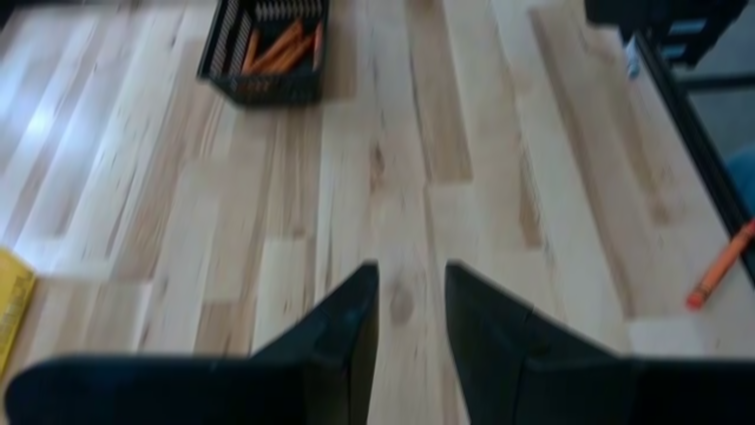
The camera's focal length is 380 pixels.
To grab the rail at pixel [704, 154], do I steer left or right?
right
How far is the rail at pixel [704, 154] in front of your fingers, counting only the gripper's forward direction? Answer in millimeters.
223 mm
